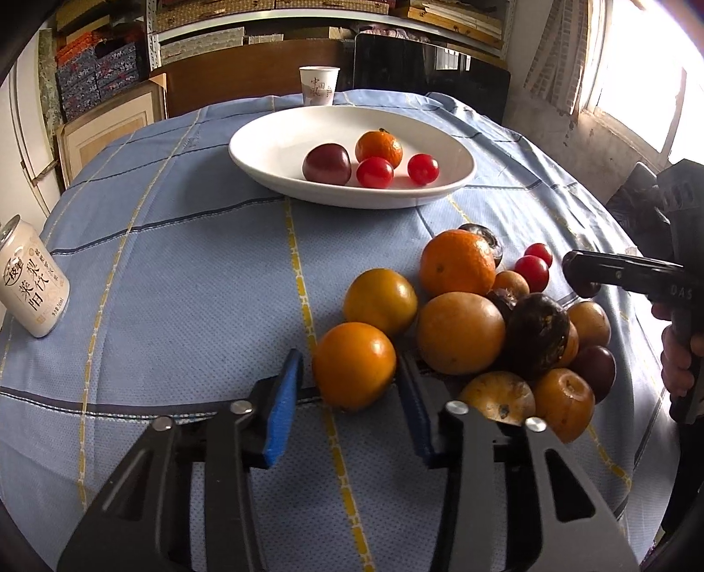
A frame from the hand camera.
1. Give me the range from the camera to pixel (322, 457).
10.7 centimeters from the camera.
2. Which lies at the greater depth: the dark plum at (327, 164) or the orange fruit at (354, 365)?
The dark plum is deeper.
3. what depth is the paper cup at (319, 86) at
About 37.3 centimeters from the camera.
4. More than 20 centimeters between the camera and the white oval bowl at (264, 145)? (yes/no)
yes
5. The mandarin at (379, 148) closer than 10 centimeters to the lens? (yes/no)
no
6. I want to know how far the mandarin at (379, 148) is from the white oval bowl at (264, 145).
It's about 13.5 centimeters.
7. how far between the orange fruit at (354, 365) and pixel (356, 515)
Estimated: 7.1 centimeters.
8. Say the depth of pixel (490, 376).
Roughly 11.1 centimeters from the viewpoint.
